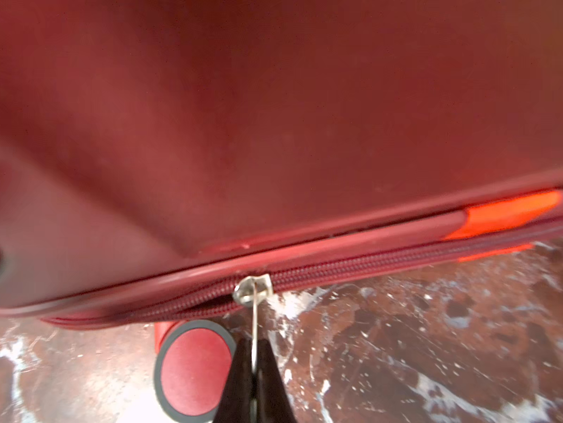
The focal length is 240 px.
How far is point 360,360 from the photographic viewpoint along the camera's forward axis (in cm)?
19.6

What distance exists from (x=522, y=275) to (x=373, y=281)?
123mm

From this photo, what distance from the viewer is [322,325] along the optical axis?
20.4cm

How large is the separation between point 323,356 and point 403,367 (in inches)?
2.39

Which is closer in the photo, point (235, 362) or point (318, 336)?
point (235, 362)

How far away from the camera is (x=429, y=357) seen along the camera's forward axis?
200mm

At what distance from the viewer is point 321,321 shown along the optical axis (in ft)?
0.672

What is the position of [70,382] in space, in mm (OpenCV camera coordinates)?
(-178, 134, 177)

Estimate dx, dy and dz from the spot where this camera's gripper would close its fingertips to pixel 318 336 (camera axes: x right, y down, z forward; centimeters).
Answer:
(4.1, 4.5, 10.6)

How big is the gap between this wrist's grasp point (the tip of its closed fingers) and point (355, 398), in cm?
13.9

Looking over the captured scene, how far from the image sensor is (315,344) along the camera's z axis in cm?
19.8

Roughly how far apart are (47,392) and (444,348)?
0.325m

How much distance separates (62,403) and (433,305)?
315 mm

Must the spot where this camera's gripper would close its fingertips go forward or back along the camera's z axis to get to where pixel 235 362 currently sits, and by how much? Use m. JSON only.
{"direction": "back", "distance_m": 0.019}

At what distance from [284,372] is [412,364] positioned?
99 millimetres

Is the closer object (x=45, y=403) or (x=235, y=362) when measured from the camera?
(x=235, y=362)

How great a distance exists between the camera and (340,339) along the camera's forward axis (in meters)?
0.201

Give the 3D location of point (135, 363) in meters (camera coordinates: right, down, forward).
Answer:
(-0.123, 0.119, 0.185)

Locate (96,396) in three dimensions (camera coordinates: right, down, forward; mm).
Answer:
(-151, 141, 175)

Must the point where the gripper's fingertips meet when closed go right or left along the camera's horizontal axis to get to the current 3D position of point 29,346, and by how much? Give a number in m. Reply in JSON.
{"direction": "left", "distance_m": 0.215}

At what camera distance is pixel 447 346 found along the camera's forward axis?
0.669ft

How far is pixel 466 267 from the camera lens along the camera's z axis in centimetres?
22.8

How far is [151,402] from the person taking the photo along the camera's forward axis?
0.176 meters

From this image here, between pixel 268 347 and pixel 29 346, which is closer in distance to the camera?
pixel 268 347
